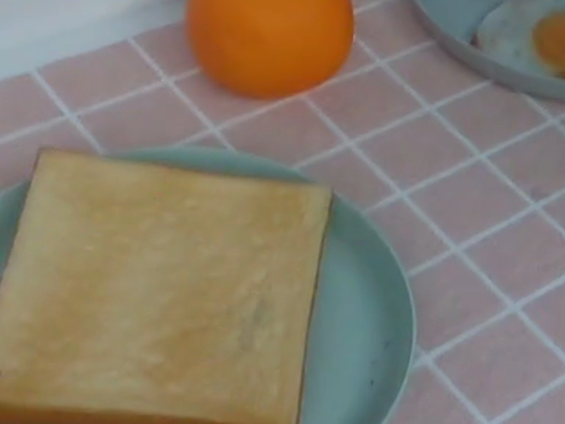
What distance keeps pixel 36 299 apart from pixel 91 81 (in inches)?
6.79

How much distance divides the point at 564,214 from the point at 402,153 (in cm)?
8.2

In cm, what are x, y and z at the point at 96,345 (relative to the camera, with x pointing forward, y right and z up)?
(49.2, -6.3, -4.6)

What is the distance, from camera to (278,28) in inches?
23.70

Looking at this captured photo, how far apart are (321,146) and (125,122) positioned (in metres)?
0.088

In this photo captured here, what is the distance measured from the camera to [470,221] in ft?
1.951

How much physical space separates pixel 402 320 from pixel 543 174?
132 millimetres

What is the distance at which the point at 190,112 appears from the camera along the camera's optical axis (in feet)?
2.083

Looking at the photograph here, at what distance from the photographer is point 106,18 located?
0.664 meters

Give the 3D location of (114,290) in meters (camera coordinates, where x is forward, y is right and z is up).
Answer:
(0.504, -0.059, -0.028)

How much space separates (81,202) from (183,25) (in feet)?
0.581

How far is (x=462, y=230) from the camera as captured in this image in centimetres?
59.2

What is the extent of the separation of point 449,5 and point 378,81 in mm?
79

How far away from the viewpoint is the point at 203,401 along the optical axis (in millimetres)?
486

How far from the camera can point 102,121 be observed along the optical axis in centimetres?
62.6

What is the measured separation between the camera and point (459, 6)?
0.709 meters

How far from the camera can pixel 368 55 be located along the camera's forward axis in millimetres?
677

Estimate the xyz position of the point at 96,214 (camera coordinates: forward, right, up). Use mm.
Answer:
(524, -68, 0)
